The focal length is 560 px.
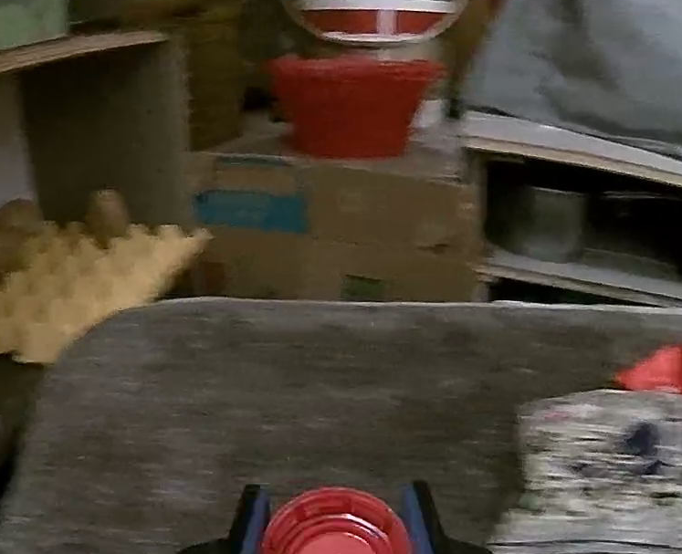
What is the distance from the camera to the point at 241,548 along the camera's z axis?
0.09 meters

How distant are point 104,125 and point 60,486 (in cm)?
55.3

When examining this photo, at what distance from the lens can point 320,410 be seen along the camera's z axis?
29.5cm

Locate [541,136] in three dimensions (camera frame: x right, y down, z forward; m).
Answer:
(0.287, -0.210, 0.766)

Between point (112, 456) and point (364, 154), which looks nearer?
point (112, 456)

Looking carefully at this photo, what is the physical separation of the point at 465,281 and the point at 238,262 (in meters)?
0.29

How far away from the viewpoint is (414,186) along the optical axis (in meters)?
0.64

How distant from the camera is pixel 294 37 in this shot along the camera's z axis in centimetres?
89.8

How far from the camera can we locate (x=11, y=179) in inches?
27.30

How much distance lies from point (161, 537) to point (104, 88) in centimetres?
60.6

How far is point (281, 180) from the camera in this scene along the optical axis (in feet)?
2.26

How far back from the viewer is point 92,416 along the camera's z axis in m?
0.29

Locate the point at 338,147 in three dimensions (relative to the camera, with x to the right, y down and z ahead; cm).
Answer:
(-0.3, -17.0, 72.6)

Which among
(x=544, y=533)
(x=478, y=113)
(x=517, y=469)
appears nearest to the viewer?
(x=544, y=533)

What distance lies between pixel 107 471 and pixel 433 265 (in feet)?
1.56

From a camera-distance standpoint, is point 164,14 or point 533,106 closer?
point 164,14

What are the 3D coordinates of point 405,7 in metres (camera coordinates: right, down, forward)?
(0.101, -0.428, 0.816)

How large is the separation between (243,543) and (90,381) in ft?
0.88

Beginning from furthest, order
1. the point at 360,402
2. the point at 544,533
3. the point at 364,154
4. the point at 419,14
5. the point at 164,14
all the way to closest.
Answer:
the point at 419,14 > the point at 364,154 > the point at 164,14 > the point at 360,402 > the point at 544,533

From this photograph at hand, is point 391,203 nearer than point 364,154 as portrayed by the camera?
Yes

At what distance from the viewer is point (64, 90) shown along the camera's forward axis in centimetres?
66.7

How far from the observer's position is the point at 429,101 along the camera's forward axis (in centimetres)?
91.6

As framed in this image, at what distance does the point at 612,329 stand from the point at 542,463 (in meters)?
0.18
